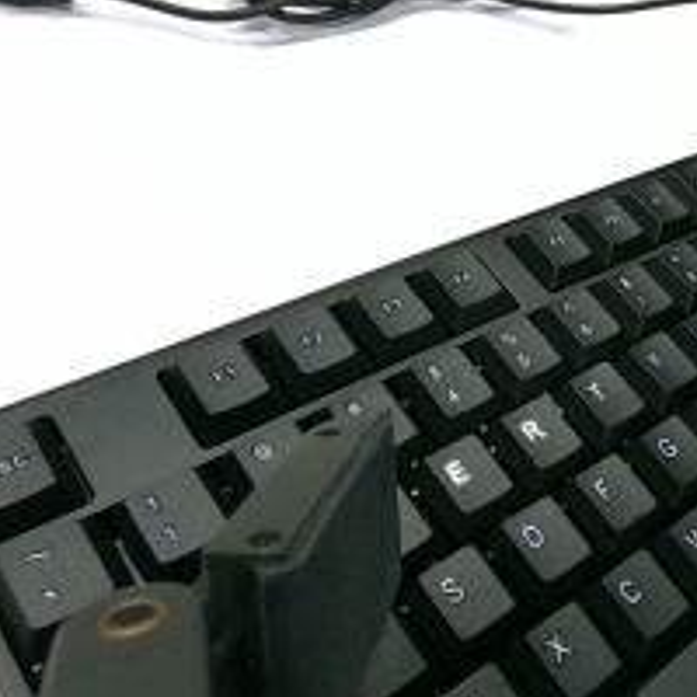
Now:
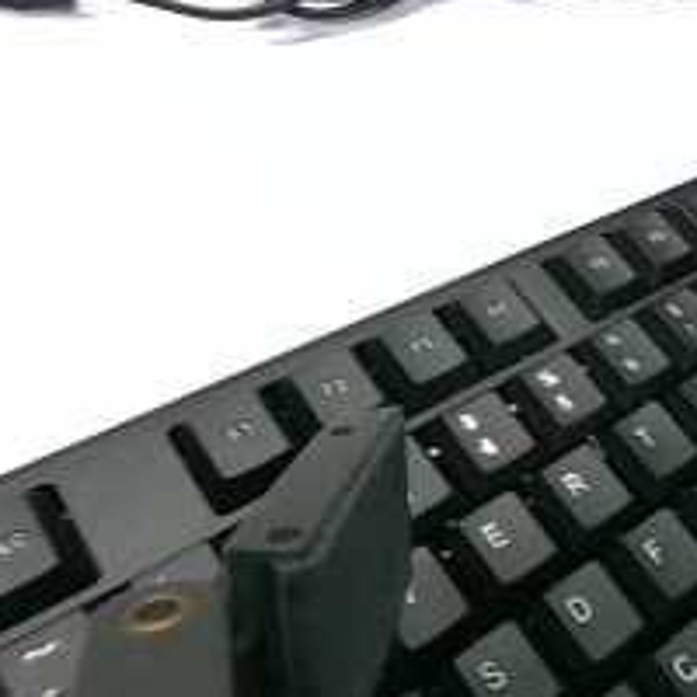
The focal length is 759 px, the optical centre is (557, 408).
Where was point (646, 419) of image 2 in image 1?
[598, 377]
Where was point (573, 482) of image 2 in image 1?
[530, 429]
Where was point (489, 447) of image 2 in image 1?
[453, 396]
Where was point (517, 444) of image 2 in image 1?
[479, 394]
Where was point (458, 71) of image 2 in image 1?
[431, 75]
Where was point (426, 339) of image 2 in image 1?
[397, 301]
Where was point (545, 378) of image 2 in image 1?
[506, 338]
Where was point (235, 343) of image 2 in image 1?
[219, 308]
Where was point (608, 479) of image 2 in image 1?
[562, 427]
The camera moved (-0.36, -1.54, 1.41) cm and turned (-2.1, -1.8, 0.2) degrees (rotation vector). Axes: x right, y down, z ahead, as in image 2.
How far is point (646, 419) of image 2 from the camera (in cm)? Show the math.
Match in image 1: (598, 377)
Lens distortion: small
Corrected for the turn = (598, 377) rotated by (2.1, 1.8, -0.2) degrees = (622, 349)
Parallax in y = 349 - 419 = -70 px
Pixels from centre = 349 - 408 = -59 px
Depth = (focal length × move down - pixels from centre × move ahead) / parallax = (759 × (-1.54) - (-59) × 1.41) / (-70) = (-1168.86 - (-83.19)) / (-70) = -1085.67 / (-70) = 15.5 cm
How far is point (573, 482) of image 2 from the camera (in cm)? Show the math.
Match in image 1: (530, 429)
Lens distortion: small
Corrected for the turn = (530, 429) rotated by (2.1, 1.8, -0.2) degrees = (554, 401)
Parallax in y = 401 - 482 = -81 px
Pixels from centre = 401 - 408 = -7 px
Depth = (focal length × move down - pixels from centre × move ahead) / parallax = (759 × (-1.54) - (-7) × 1.41) / (-81) = (-1168.86 - (-9.87)) / (-81) = -1158.99 / (-81) = 14.3 cm
